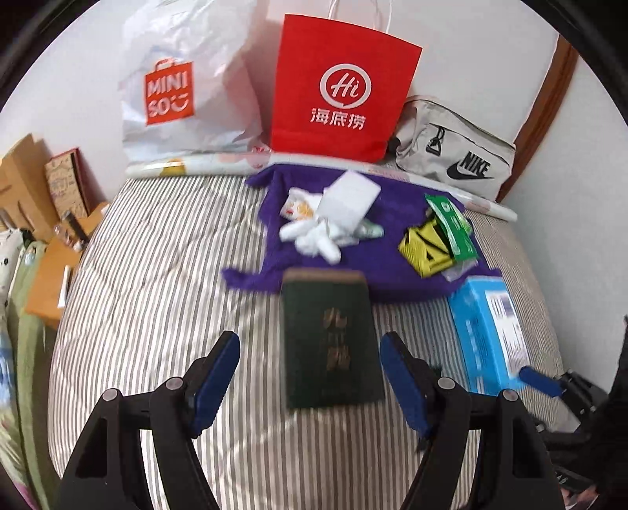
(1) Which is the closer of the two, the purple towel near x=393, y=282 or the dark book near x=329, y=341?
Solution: Of the purple towel near x=393, y=282 and the dark book near x=329, y=341, the one in front from the camera's view is the dark book.
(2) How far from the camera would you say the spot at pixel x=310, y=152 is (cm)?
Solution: The camera is separated from the spot at pixel x=310, y=152 by 41.5 cm.
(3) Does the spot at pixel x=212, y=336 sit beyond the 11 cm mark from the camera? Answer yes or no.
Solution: yes
